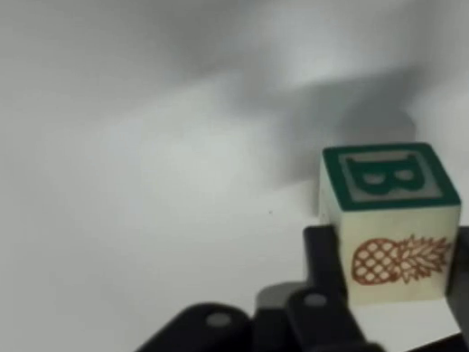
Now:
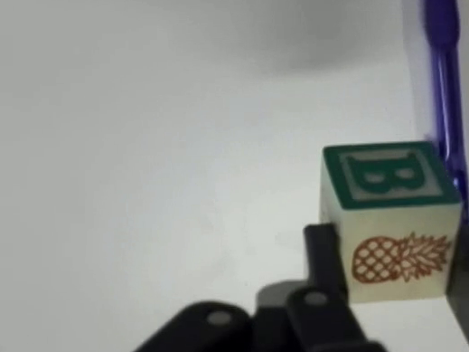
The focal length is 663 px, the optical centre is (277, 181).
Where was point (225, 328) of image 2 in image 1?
on the gripper
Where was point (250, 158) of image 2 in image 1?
[238, 39]
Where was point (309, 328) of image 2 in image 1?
on the gripper
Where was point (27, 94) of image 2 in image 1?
out of view
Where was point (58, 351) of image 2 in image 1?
[48, 333]
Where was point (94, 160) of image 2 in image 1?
[7, 87]
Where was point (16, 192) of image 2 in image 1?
out of view
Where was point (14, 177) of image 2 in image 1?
out of view
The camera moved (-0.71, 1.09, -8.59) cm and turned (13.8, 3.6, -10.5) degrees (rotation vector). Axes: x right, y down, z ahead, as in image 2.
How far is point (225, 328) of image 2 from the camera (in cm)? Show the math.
Same point in image 1: it moves with the camera, so can't triangulate
Depth ≈ 11.7 cm
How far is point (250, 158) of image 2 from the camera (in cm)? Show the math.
Same point in image 1: (238, 39)
Lens distortion: small
Without the rotation = (238, 39) rotated by (-13.8, -3.6, 10.5) degrees = (209, 191)
Parallax in x = 209 - 250 = -41 px
Pixels from centre = 209 - 277 = -68 px
Depth = (focal length × move right - pixels from centre × move ahead) / parallax = (663 × (-0.71) - (-68) × (-8.59)) / (-41) = (-470.73 - 584.12) / (-41) = -1054.85 / (-41) = 25.7 cm
